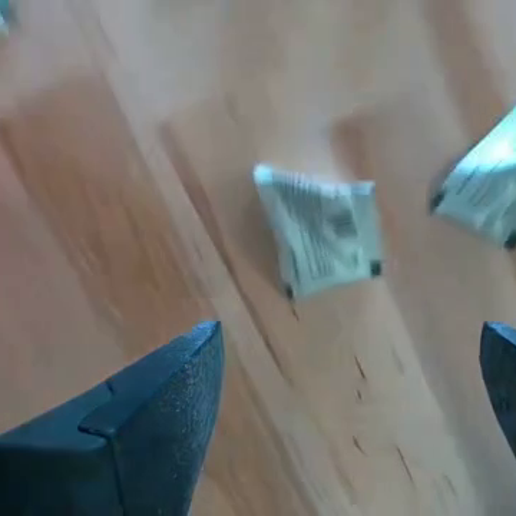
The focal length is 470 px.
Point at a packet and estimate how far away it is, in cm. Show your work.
Pixel: (321, 212)
Edge pixels: (274, 232), (374, 205)
Apparent span = √((374 - 274)² + (232 - 205)²) = 104 px
Actual span ≈ 3.1 cm
Depth = focal length · actual span / apparent span = 470 · 3.1 / 104 = 14.0 cm
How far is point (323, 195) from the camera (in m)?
0.134
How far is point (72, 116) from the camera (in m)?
0.140
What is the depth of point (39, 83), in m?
0.138
